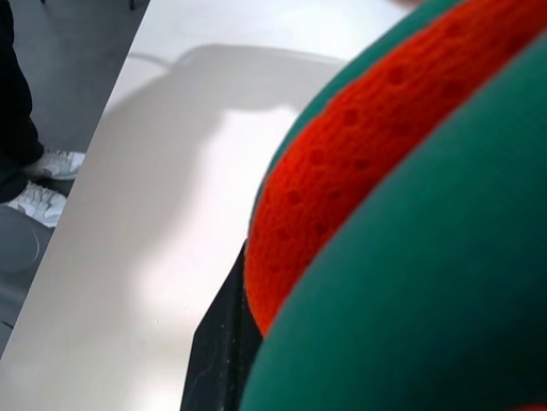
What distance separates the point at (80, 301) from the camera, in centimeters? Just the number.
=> 19.0
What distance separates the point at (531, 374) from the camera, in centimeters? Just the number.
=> 5.6
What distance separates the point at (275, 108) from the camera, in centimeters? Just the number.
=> 29.0
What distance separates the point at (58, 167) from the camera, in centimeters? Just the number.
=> 105.9
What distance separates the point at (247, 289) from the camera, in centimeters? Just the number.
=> 6.9
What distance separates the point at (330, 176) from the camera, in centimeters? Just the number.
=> 6.2
